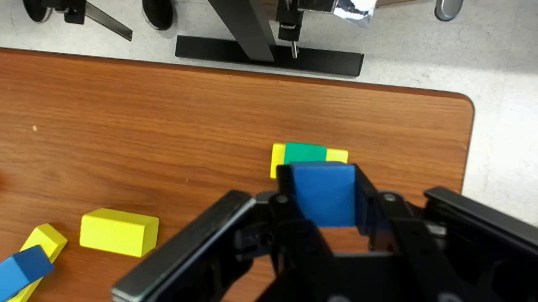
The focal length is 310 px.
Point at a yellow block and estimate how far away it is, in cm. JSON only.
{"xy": [118, 232], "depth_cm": 27.1}
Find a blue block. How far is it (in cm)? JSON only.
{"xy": [324, 178], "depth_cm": 14.8}
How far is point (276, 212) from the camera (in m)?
0.117
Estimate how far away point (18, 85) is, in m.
0.302
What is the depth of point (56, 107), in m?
0.299
